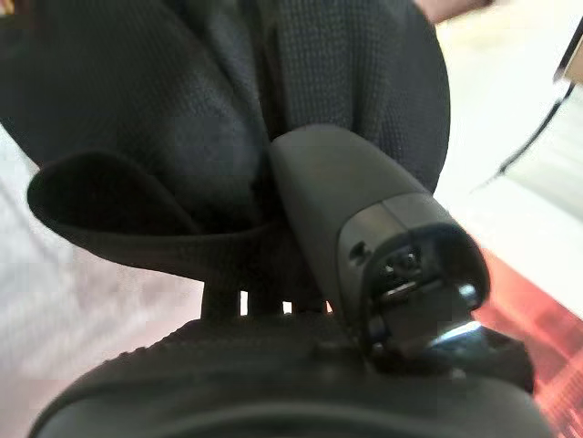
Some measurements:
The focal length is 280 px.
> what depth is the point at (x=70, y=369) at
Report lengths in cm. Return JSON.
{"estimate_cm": 92.4}
